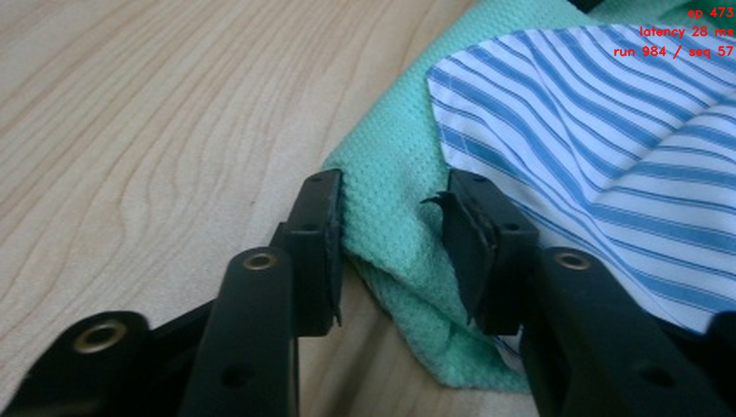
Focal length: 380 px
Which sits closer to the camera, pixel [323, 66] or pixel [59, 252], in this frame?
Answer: Pixel [59, 252] is closest.
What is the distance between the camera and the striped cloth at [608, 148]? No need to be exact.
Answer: That's 0.12 meters.
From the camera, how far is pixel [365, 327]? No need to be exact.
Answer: 0.10 meters or so.
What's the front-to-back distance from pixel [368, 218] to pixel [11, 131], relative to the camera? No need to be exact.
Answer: Pixel [11, 131] is 0.02 meters farther back.
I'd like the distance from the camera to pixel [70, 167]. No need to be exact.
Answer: It's about 0.11 meters away.
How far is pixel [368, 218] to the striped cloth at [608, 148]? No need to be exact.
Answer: 0.08 meters
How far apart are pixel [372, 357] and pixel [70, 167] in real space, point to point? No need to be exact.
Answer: It's about 0.11 meters.
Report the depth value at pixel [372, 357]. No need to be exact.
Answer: That's 0.10 meters.
